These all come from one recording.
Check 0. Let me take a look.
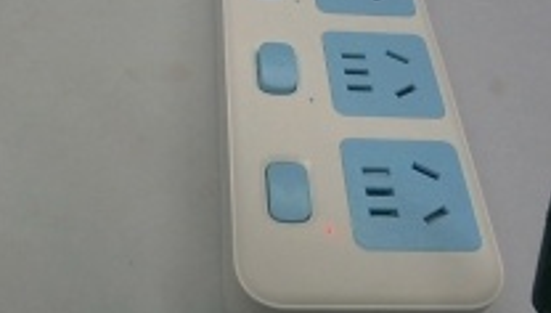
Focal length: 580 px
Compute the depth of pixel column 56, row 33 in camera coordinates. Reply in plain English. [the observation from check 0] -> The depth is 0.21 meters.
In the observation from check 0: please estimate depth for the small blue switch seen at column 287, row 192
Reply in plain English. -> Close to 0.15 meters.
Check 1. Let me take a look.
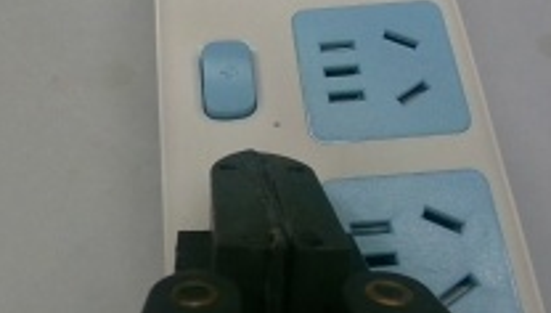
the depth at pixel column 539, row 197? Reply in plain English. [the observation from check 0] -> Close to 0.21 meters.
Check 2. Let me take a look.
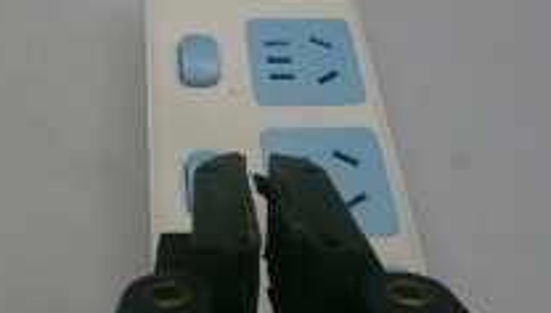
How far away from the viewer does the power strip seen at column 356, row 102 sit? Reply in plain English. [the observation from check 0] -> About 0.18 meters from the camera.
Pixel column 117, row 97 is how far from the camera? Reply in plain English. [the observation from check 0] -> Approximately 0.20 meters.
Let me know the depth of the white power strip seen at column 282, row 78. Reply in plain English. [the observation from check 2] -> About 0.18 meters.
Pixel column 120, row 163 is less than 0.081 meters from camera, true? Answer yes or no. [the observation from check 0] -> no
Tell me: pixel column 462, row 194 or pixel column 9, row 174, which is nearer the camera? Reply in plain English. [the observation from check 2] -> Pixel column 9, row 174 sits closer.
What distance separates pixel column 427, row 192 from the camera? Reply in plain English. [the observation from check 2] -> It's about 0.20 meters away.
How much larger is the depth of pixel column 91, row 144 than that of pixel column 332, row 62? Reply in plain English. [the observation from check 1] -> That's about 0.02 meters.
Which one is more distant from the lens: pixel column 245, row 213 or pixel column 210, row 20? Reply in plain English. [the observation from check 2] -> Pixel column 210, row 20, I'd say.
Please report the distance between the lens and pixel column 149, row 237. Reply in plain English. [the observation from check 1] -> Close to 0.14 meters.
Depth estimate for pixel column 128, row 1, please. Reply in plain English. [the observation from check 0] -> It's 0.22 meters away.
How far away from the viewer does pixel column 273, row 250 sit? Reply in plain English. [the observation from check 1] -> 0.08 meters.
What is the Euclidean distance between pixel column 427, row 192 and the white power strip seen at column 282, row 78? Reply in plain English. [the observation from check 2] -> My estimate is 0.06 meters.
